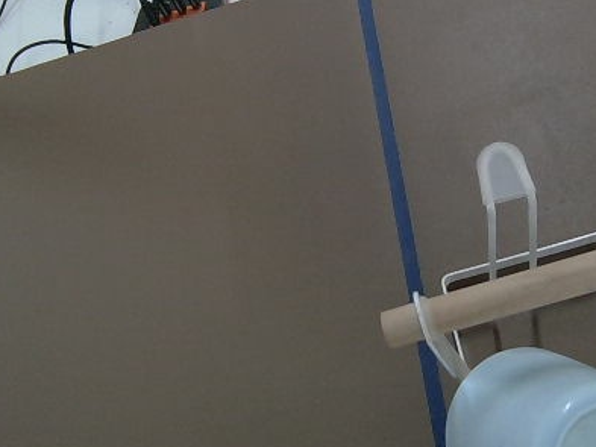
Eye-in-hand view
how much behind point 567,390 is point 87,284
Use cm. Tell me briefly.
I'd say 28.9 cm.

how much behind point 285,247 is point 114,173
Use cm. Tell me briefly.
I'd say 7.1 cm.

how much behind point 457,309 is point 143,143
Use cm. Tell me briefly.
I'd say 30.5 cm.

Need depth of point 144,171 from the camera. Use cm. Tell me briefly.
It's about 53.5 cm away.

How far would I have to move to get from point 87,284 to point 457,309 in a straight line? Use cm. Tell me briefly.
It comes to 34.6 cm.

Compute the norm of the vector from point 144,171 to point 143,143. Use cm. Tell me briefly.
approx 2.5 cm

Work out how far point 114,173 is from point 285,247. Use cm. Tell me briefly.
It's about 15.7 cm.

